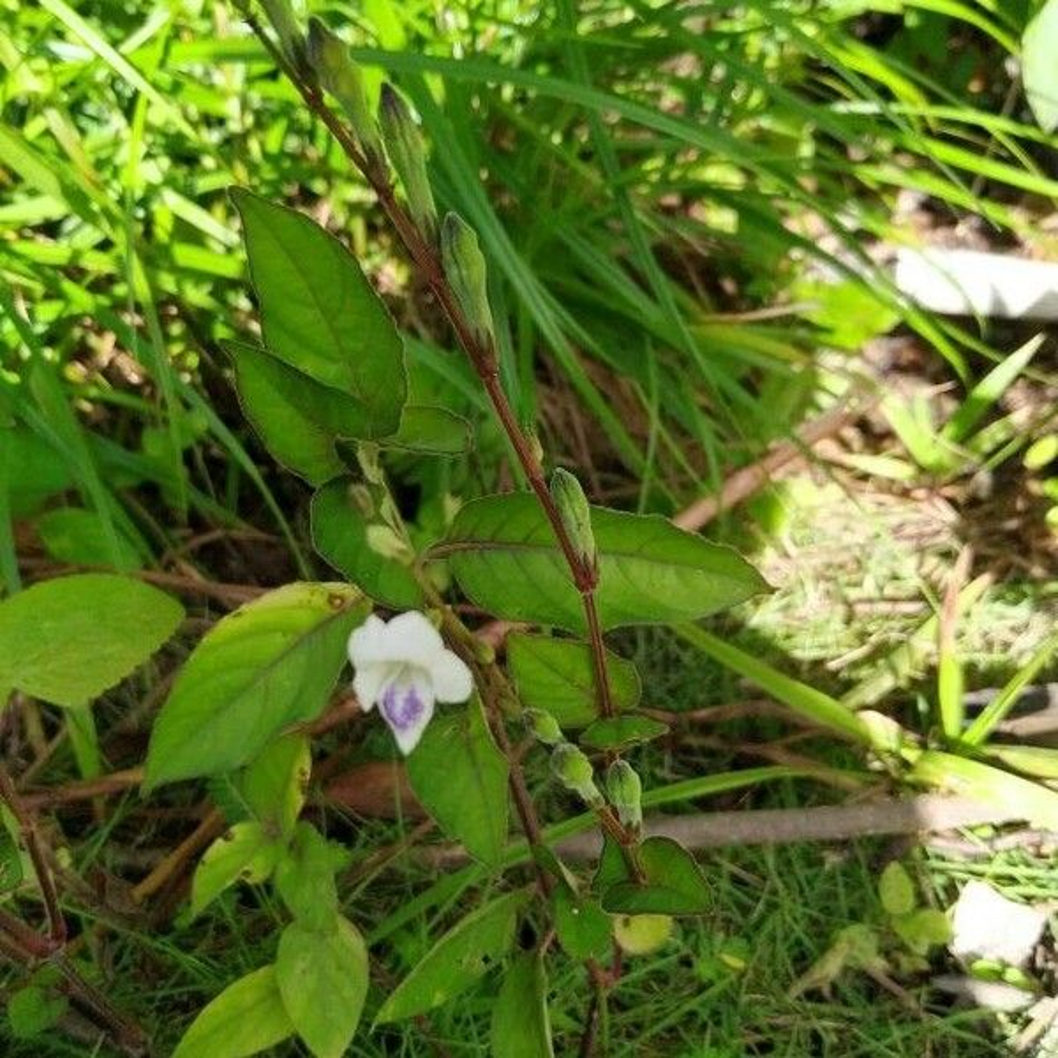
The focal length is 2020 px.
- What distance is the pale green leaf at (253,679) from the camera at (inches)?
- 13.2 in
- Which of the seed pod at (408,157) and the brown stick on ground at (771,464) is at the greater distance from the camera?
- the brown stick on ground
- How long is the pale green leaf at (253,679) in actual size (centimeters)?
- 4.7 cm
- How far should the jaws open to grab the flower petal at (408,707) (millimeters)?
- 9 mm
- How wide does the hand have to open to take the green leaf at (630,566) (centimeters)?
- 2.0 cm
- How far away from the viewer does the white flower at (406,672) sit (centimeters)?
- 33.2 cm
